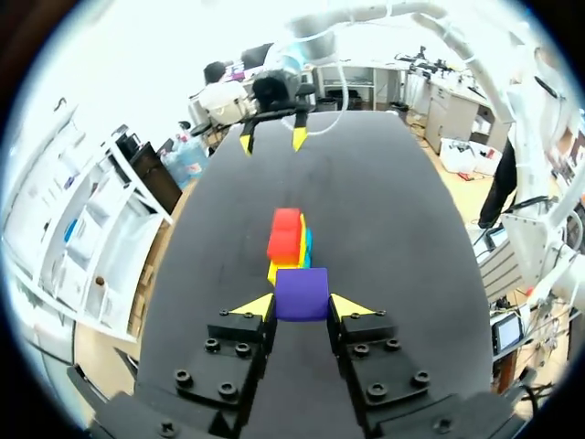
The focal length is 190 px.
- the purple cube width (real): 33 mm
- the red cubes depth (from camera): 214 mm
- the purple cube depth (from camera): 107 mm
